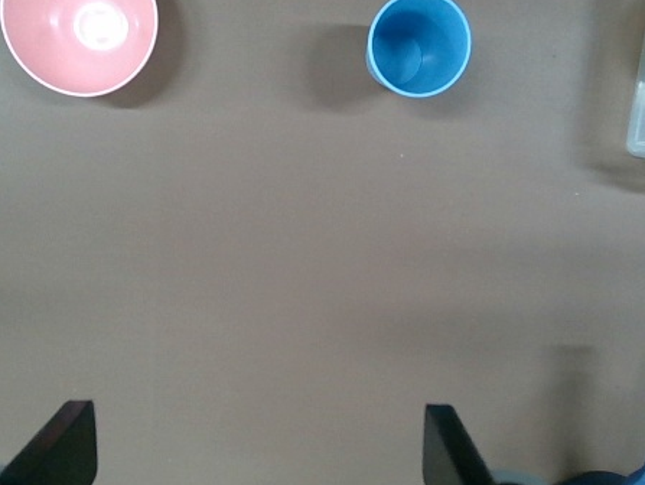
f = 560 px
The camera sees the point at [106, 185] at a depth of 552mm.
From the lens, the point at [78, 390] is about 599mm away.
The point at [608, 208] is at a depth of 599mm.
